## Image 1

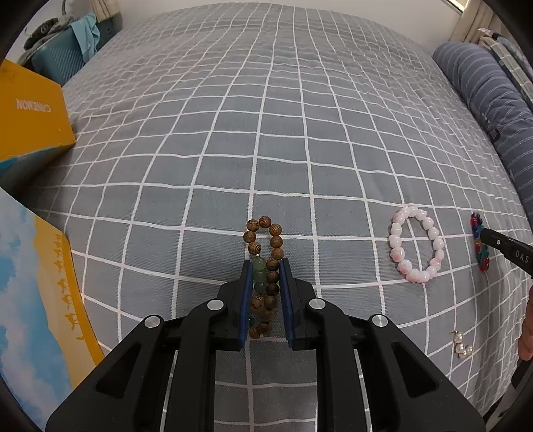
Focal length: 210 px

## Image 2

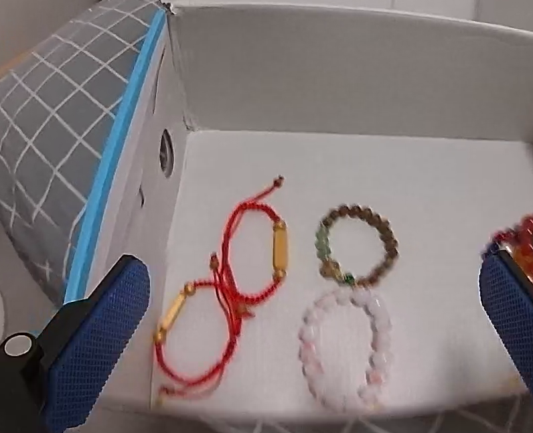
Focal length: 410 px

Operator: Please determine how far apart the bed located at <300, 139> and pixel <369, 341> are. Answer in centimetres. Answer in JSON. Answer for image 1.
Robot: {"answer_cm": 18.5}
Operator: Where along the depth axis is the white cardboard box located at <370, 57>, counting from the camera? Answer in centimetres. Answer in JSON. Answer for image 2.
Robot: {"answer_cm": 26.7}
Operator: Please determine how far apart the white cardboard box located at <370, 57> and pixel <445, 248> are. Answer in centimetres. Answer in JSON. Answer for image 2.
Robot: {"answer_cm": 14.9}
